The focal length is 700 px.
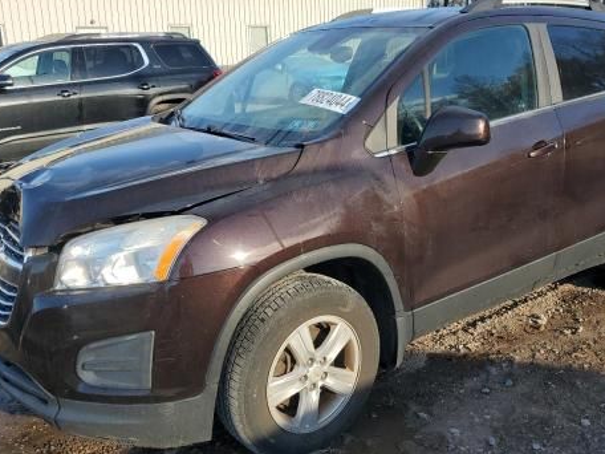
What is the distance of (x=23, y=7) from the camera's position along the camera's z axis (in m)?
16.8

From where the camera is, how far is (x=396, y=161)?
10.2 ft

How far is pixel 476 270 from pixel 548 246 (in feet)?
1.91

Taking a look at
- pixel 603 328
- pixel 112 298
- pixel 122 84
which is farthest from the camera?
pixel 122 84

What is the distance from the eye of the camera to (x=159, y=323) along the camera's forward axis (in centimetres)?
257

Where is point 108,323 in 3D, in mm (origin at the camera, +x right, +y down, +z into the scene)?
(-707, 351, 2574)

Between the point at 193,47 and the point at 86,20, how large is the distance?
26.7ft

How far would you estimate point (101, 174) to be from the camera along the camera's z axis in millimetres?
2904

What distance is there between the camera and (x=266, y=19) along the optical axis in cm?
2039

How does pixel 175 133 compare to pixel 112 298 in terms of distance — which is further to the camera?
pixel 175 133

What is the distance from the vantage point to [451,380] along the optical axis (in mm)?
3640

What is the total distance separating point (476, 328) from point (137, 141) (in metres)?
2.28

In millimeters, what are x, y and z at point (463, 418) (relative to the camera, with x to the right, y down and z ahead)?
(771, 918, 3274)

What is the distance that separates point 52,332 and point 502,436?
199 centimetres

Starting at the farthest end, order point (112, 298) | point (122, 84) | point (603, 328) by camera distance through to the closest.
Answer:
point (122, 84)
point (603, 328)
point (112, 298)

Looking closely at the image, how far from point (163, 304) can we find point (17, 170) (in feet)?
3.96

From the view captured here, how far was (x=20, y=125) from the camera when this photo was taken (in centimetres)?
927

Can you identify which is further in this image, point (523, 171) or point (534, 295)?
point (534, 295)

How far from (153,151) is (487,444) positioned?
199cm

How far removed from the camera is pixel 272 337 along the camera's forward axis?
2.76 meters

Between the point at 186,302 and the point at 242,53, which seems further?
the point at 242,53

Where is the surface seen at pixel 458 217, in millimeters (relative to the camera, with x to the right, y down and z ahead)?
(748, -48, 3304)

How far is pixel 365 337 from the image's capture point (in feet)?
10.1
